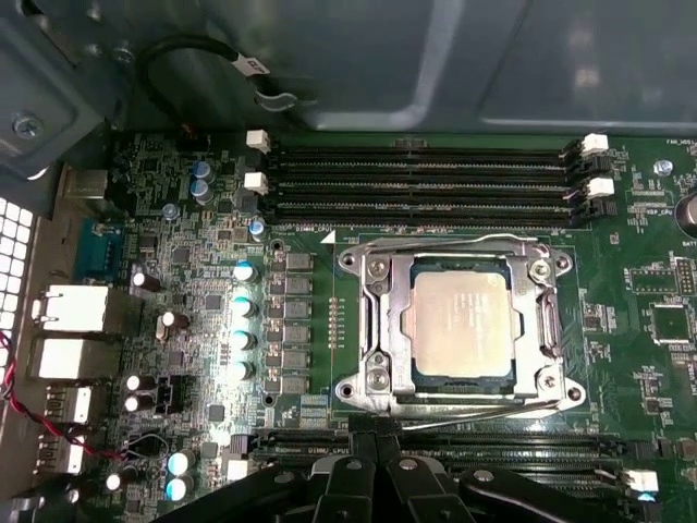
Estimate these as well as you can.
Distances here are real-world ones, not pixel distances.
> Kindly provide the distance between the spot at 240,97 and the spot at 167,416.
around 13.7cm
> Give the depth of the spot at 239,122 relative to the camera.
around 20.1cm
> what's the real distance the spot at 328,344 to the spot at 288,386
around 2.4cm
> How much distance lies between the spot at 239,122 and the spot at 28,214, point to point?
around 9.3cm
> Give the depth of the spot at 653,169 relative to the camera.
around 20.0cm
> Estimate how far from the lens the spot at 240,97 is.
around 18.3cm
> How far is the spot at 288,386 from me, looking through this camera?
around 17.3cm
> Tell me the distance from the camera to the spot at 28,214.
around 15.5cm
